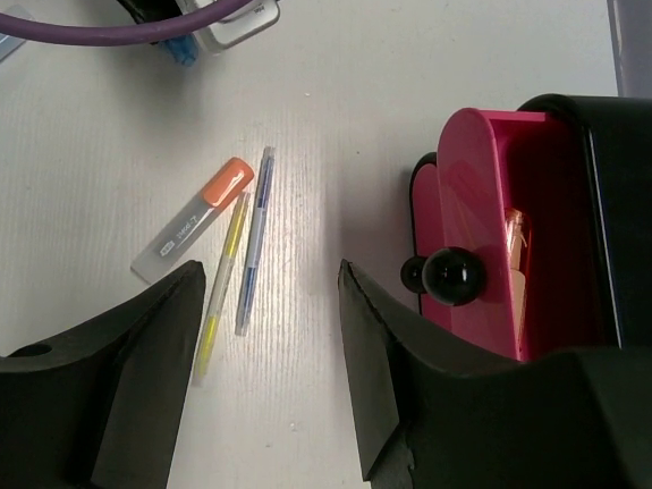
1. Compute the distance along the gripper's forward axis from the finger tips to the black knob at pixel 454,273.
3.9 centimeters.
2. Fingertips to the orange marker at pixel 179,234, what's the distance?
20.1 centimeters.
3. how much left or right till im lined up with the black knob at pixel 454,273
8.8 centimeters right.
